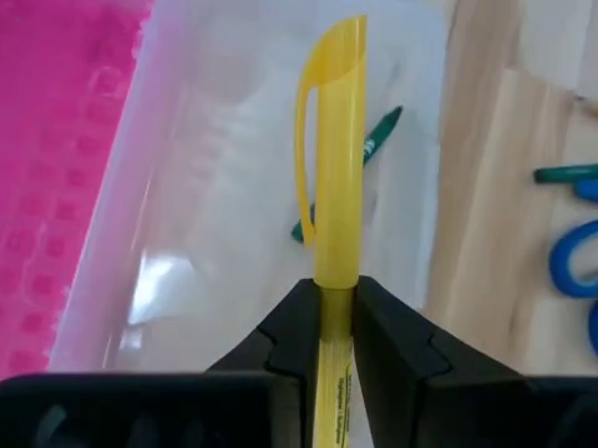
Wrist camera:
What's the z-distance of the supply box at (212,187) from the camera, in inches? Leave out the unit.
7.7
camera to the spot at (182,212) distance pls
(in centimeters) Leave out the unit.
19.0
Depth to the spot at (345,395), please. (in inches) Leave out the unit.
4.1
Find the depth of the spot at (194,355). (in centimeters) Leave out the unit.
17.9
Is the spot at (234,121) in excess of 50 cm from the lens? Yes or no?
No
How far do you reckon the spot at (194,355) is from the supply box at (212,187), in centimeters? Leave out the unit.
7.8
